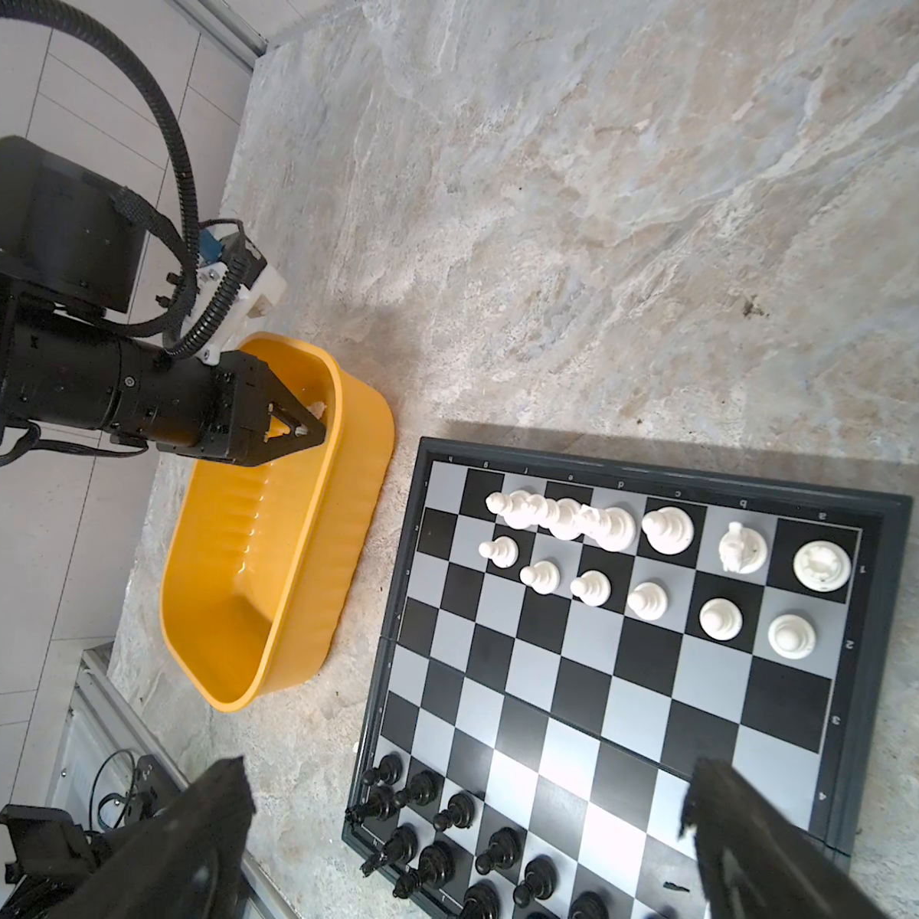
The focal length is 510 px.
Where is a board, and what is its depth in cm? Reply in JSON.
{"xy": [560, 703], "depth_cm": 26.0}
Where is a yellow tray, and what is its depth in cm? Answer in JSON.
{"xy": [274, 524], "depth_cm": 45.5}
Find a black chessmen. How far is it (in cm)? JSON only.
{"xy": [499, 856], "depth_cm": 26.3}
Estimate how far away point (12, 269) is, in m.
0.240
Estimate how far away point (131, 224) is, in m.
0.265
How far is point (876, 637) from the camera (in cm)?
19.2
